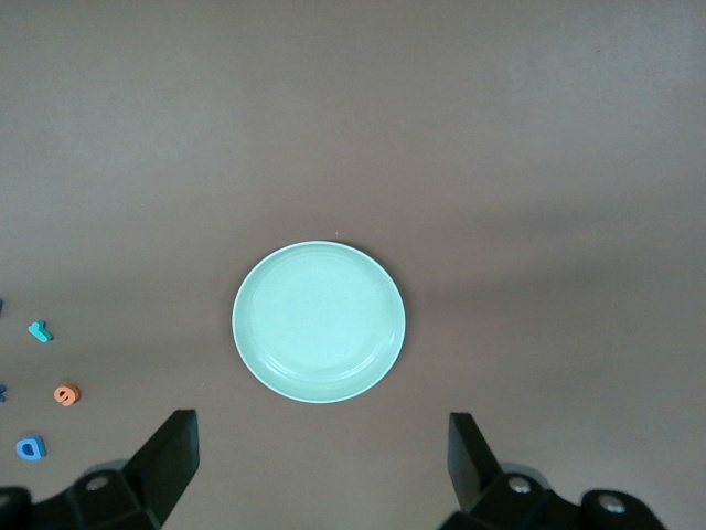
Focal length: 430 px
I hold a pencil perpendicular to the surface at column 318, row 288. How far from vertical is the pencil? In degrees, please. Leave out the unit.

1

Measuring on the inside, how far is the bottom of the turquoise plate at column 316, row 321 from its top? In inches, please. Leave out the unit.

0.7

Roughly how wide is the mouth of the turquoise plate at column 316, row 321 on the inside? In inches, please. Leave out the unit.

7.3

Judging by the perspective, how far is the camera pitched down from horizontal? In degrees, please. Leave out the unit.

76

